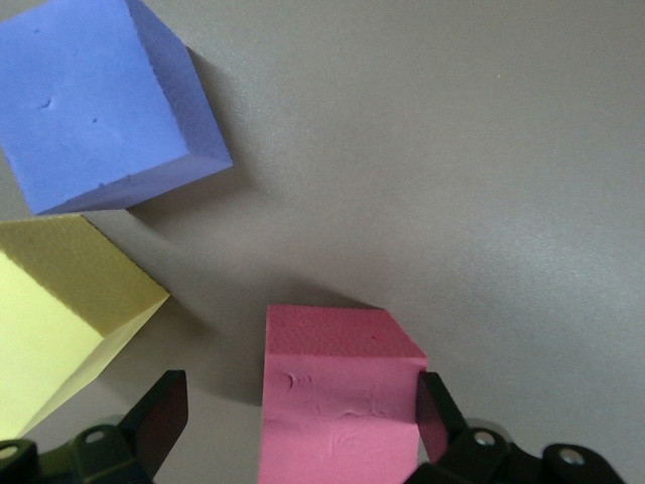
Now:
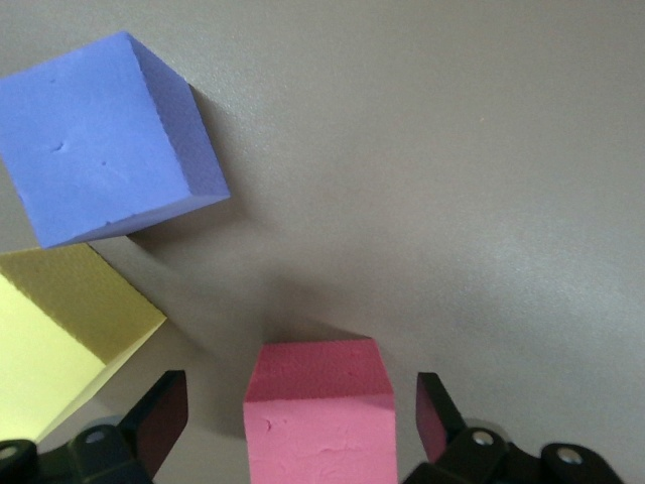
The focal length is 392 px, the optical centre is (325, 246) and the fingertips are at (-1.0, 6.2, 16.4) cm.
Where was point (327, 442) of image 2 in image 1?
[350, 405]
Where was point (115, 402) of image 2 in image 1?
[117, 380]
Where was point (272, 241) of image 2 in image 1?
[278, 211]
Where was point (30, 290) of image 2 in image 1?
[23, 260]
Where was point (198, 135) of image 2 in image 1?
[196, 97]
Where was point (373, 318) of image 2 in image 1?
[386, 290]
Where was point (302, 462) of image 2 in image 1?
[321, 426]
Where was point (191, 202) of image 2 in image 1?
[190, 164]
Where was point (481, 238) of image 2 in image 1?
[497, 205]
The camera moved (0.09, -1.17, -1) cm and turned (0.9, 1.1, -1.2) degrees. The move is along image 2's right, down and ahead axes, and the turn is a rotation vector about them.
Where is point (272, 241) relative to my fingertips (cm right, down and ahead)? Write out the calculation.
Same point in image 1: (278, 211)
Lens distortion: small
With the camera's turn undone = (278, 211) rotated by (-0.9, -1.1, 1.2) degrees = (271, 216)
Shift in y = 216 - 241 = -25 px
Pixels from centre = 216 - 246 = -30 px
Depth = (focal length · move down - pixels from centre · move ahead) / shift = (392 · (-1.17) - (-30) · (-1)) / (-25) = (-458.64 - 30) / (-25) = -488.64 / (-25) = 19.5 cm
Right of the camera = (x - centre x) · depth / focal length = (272 - 325) · 19.5 / 392 = -2.6 cm
Down from the camera = (y - centre y) · depth / focal length = (241 - 246) · 19.5 / 392 = -0.2 cm
Offset = (right, down, depth) - fingertips = (-2.6, -0.2, 19.5) - (-1.0, 6.2, 16.4) = (-1.6, -6.4, 3.1) cm
Between the fingers? no
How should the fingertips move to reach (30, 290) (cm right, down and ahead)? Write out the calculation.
Same point in image 1: (23, 260)
Lens distortion: small
With the camera's turn undone = (23, 260) rotated by (-0.9, -1.1, 1.2) degrees = (10, 260)
Shift in y = 260 - 290 = -30 px
Pixels from centre = 260 - 246 = 14 px
Depth = (focal length · move down - pixels from centre · move ahead) / shift = (392 · (-1.17) - 14 · (-1)) / (-30) = (-458.64 - (-14)) / (-30) = -444.64 / (-30) = 14.8 cm
Right of the camera ≈ -11.3 cm
Down from the camera ≈ 1.7 cm
Offset = (right, down, depth) - fingertips = (-11.3, 1.7, 14.8) - (-1.0, 6.2, 16.4) = (-10.3, -4.5, -1.6) cm
Between the fingers? no
